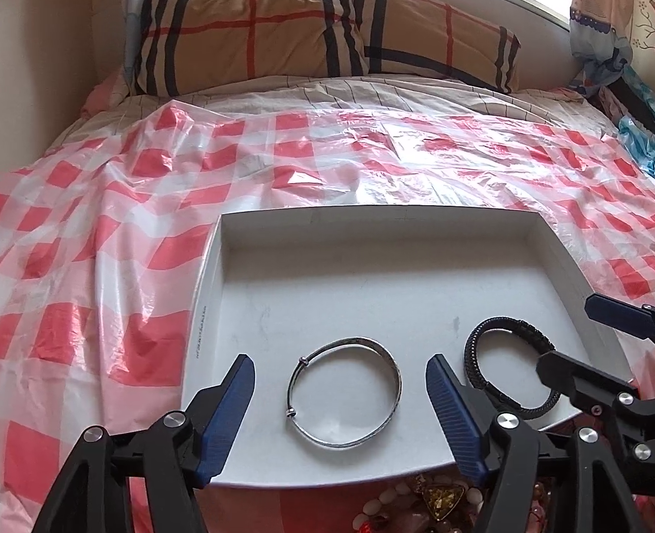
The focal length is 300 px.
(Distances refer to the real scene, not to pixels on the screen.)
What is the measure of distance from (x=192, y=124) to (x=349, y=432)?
523mm

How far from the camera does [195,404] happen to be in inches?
3.20

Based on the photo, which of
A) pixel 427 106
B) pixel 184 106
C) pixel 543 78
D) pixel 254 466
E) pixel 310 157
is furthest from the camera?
pixel 543 78

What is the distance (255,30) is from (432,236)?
71.2 centimetres

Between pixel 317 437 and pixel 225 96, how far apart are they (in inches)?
29.26

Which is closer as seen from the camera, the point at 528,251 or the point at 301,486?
the point at 301,486

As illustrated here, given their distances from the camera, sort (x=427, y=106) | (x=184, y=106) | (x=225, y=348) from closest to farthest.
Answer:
1. (x=225, y=348)
2. (x=184, y=106)
3. (x=427, y=106)

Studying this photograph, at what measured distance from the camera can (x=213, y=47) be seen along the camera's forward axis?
577 millimetres

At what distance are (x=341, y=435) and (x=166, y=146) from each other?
471 mm

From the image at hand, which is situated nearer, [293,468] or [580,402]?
[580,402]

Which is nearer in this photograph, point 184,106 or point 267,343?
point 267,343

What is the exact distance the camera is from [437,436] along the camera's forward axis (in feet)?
0.469

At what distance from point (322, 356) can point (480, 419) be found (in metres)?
0.118

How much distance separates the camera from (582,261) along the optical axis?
0.701ft

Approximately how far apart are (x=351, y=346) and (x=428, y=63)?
0.860m

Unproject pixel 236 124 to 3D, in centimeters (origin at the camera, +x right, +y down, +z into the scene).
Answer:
(-16.7, -26.0, 49.4)

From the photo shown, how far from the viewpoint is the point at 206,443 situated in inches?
2.59

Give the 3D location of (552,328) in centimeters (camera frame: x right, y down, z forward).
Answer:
(18.2, 4.8, 19.2)

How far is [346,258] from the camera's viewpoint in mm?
235

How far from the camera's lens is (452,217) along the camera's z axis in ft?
0.794

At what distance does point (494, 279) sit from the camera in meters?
0.225

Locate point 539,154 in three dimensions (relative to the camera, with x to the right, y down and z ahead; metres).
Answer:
(0.399, -0.219, 0.445)

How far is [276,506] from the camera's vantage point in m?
0.117
